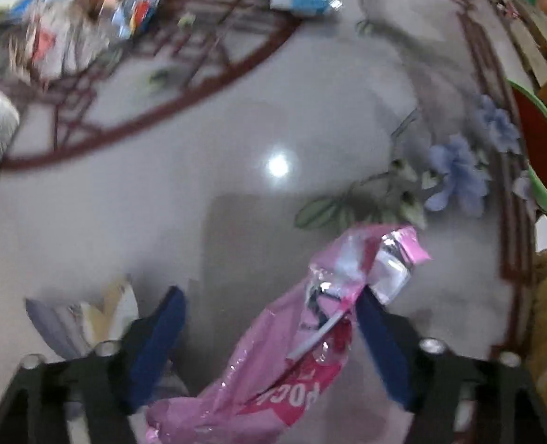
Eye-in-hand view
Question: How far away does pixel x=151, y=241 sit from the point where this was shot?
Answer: I'd estimate 0.140 metres.

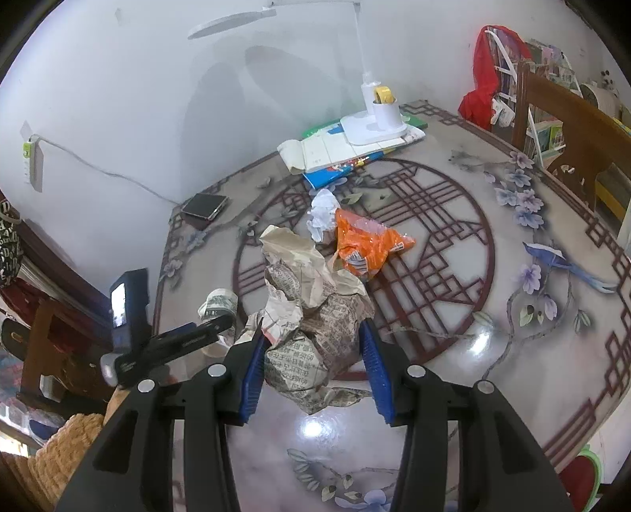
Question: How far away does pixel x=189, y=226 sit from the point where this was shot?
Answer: I'd estimate 0.578 metres.

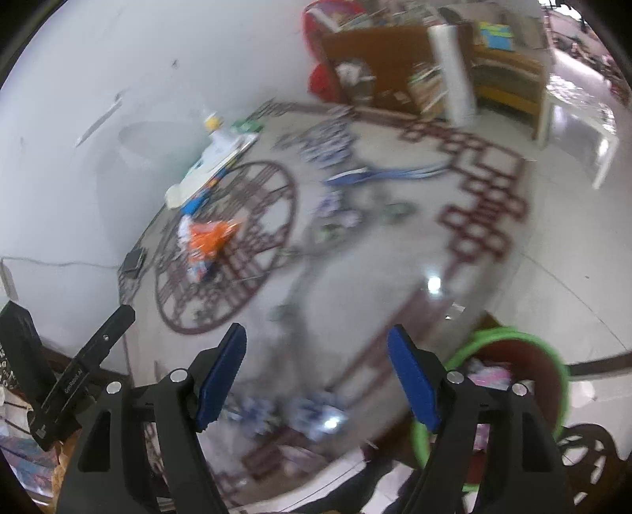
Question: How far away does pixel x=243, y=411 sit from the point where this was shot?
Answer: I'd estimate 0.286 metres.

